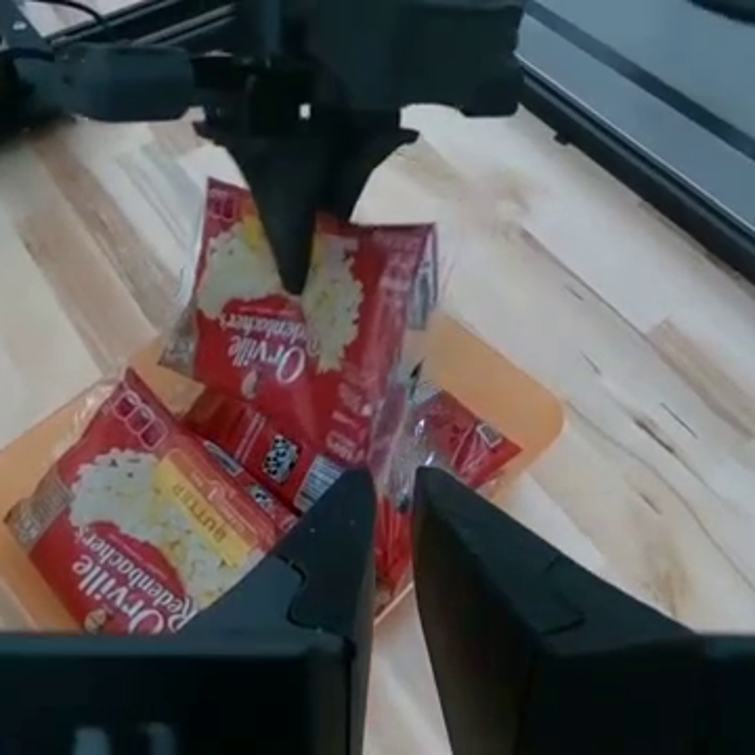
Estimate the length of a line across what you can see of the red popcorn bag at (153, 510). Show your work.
Actual span: about 9.8 cm
Opposite edges: (67, 607), (210, 447)
Span in pixels = sqrt((210 - 67)^2 + (607 - 447)^2) = 215 px
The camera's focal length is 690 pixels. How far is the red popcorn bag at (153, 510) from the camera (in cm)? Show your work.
Depth = focal length * actual span / span in pixels = 690 * 9.8 / 215 = 31.5 cm
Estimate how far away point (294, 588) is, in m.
0.067
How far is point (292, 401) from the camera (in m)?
0.309
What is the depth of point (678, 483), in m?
0.397
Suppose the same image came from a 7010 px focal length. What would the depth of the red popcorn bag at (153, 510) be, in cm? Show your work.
Depth = focal length * actual span / span in pixels = 7010 * 9.8 / 215 = 319.5 cm
